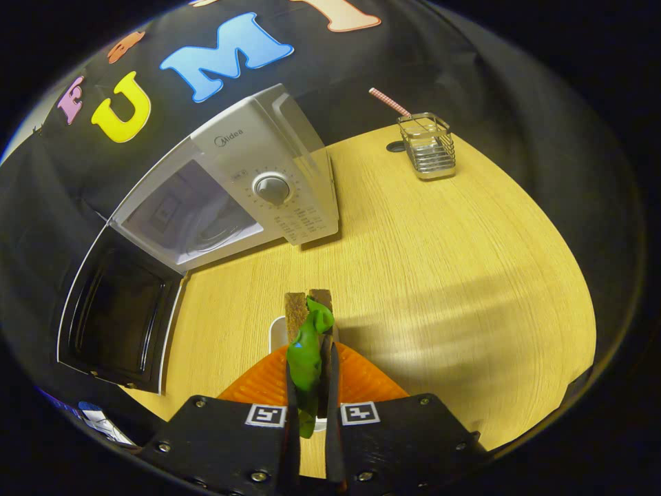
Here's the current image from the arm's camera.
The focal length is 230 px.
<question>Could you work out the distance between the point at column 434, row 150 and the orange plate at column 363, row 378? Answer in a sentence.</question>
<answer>The point at column 434, row 150 and the orange plate at column 363, row 378 are 41.6 centimeters apart.</answer>
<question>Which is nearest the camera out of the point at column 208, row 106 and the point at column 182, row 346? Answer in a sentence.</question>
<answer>Of the point at column 208, row 106 and the point at column 182, row 346, the lower depth value goes to the point at column 182, row 346.</answer>
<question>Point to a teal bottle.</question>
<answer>I'd need a view that shows the teal bottle, and this one doesn't.</answer>
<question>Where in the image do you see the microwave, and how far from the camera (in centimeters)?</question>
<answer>column 253, row 187, 25.0 centimeters</answer>
